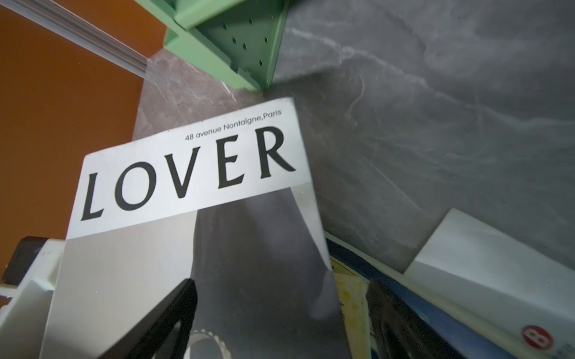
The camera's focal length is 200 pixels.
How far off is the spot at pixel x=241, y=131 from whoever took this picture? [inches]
5.1 in
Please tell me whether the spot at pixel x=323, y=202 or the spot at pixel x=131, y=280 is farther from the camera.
the spot at pixel x=323, y=202
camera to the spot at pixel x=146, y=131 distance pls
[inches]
18.8 in
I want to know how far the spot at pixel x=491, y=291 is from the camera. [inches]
4.6 in
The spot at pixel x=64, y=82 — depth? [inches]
18.8 in
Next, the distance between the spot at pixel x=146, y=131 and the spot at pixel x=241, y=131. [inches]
18.1 in
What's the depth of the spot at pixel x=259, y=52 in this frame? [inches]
10.1 in
